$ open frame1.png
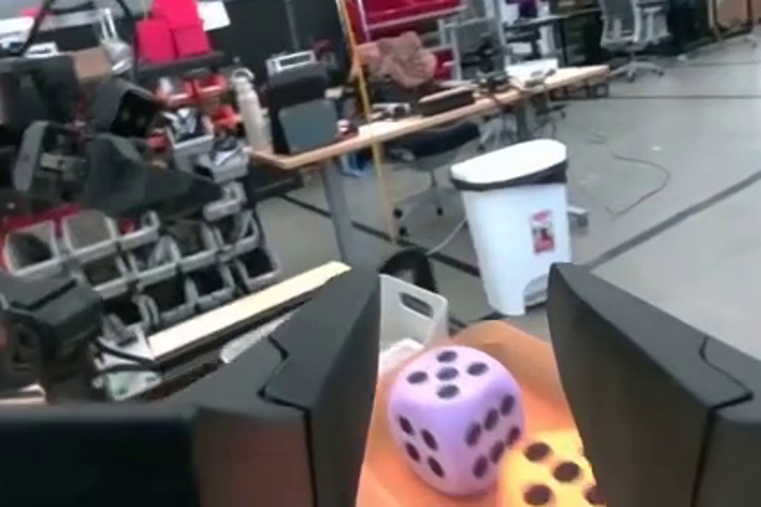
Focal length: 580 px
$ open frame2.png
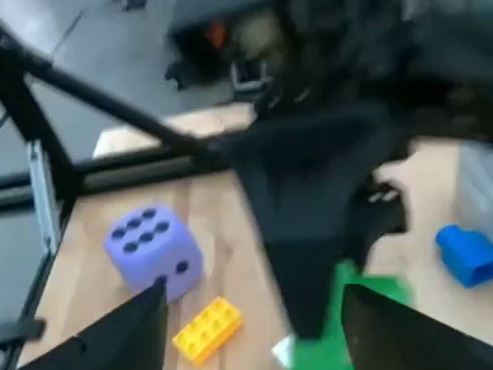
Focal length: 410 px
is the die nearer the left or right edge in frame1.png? Right.
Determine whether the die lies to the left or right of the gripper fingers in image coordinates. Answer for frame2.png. Left.
